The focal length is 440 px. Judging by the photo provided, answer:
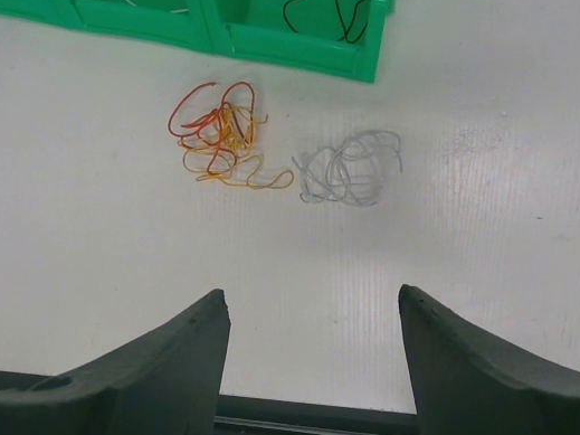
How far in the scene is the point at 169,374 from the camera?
88 millimetres

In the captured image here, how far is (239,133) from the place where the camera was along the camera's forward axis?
0.369 meters

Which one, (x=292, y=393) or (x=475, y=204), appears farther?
(x=292, y=393)

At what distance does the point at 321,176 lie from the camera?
0.360 metres

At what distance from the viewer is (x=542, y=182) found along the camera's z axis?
0.321 meters

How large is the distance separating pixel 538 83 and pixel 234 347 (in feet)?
1.095

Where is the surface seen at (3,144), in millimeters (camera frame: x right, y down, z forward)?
(-265, -67, 424)

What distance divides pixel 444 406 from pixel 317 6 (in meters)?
0.314

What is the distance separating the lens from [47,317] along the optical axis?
447mm

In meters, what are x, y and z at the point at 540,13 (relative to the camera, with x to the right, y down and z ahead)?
(0.178, -0.145, 0.306)

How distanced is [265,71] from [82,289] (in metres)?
0.272

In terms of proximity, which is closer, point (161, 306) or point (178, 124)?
point (178, 124)

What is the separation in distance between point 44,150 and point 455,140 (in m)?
0.361

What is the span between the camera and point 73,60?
1.291 feet

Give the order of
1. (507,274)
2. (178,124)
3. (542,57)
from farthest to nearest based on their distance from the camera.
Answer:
(178,124) > (507,274) > (542,57)

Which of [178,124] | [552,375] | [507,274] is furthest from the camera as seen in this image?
[178,124]

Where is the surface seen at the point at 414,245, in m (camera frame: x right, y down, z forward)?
(0.102, 0.023, 0.351)

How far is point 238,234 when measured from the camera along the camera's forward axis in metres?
0.385

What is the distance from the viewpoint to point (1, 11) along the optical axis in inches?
14.32

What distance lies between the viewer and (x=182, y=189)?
1.280 feet

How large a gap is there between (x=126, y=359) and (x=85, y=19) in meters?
0.331

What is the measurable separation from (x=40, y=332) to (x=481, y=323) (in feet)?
1.402

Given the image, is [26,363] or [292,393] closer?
[292,393]
